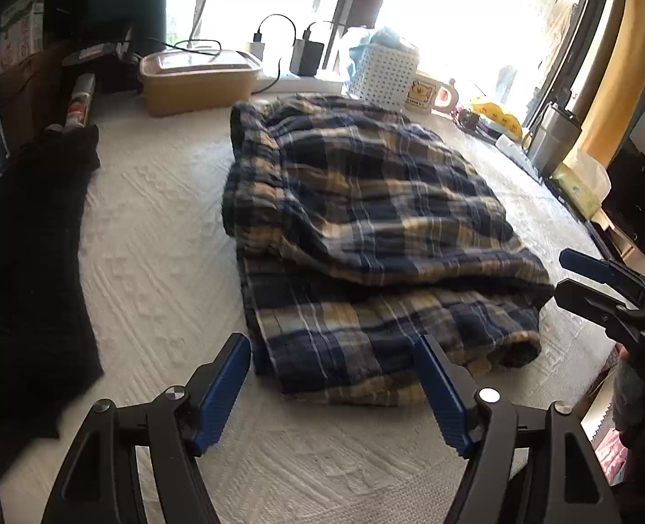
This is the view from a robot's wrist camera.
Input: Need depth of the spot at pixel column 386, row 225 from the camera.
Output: 15.9 centimeters.
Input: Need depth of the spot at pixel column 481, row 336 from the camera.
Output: 13.0 centimeters.
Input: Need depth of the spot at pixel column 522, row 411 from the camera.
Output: 6.2 centimeters.
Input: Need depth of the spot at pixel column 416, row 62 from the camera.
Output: 36.0 centimeters.
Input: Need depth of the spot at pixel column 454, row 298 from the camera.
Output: 14.7 centimeters.
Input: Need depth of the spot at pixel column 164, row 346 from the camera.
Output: 12.0 centimeters.
